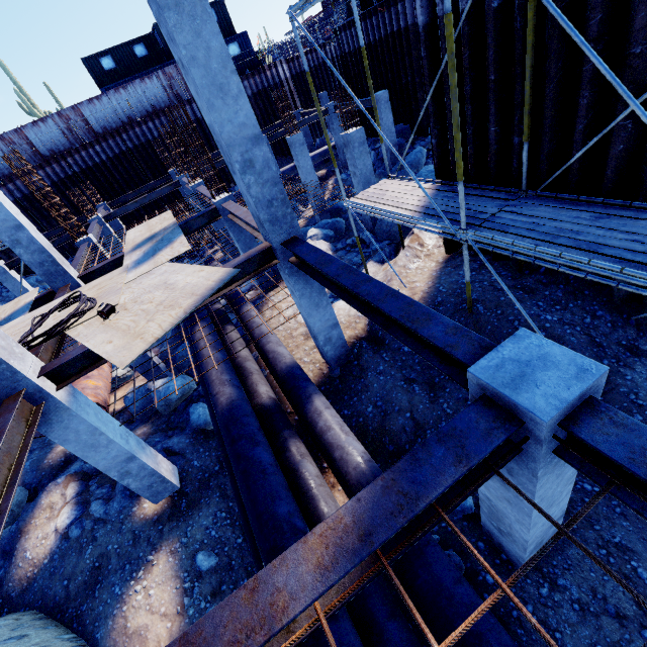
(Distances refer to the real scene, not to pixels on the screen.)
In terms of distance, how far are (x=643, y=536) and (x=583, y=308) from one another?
3.59m

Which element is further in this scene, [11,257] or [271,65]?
[271,65]

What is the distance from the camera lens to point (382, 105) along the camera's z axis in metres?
16.0

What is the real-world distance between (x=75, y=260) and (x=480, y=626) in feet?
44.7

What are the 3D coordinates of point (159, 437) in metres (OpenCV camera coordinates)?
(-4.86, 3.36, 9.56)

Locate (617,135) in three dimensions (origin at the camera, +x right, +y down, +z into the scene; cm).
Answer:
(408, -260, 449)

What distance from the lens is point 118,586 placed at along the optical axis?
6.52 meters

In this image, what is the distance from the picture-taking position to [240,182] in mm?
5461

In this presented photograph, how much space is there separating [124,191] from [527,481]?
2986 centimetres

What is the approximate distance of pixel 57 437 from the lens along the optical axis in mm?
5598

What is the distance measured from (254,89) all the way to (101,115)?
11516 mm

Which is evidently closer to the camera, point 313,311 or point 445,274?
point 313,311

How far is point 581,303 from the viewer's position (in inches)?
235

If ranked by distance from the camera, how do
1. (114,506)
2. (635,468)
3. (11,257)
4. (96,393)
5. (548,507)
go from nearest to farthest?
(635,468) < (548,507) < (114,506) < (96,393) < (11,257)

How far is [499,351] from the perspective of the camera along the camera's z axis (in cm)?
248

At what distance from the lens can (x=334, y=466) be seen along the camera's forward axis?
5383mm

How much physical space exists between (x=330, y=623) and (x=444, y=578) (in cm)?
142

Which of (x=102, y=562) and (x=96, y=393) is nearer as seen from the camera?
(x=102, y=562)

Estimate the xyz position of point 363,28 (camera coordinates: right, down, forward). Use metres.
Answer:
(2.14, -15.80, 17.34)

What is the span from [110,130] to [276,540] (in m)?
31.0

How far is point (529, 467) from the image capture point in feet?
8.11

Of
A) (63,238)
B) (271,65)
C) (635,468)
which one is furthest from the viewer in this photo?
(271,65)

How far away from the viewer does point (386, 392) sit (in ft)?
23.5
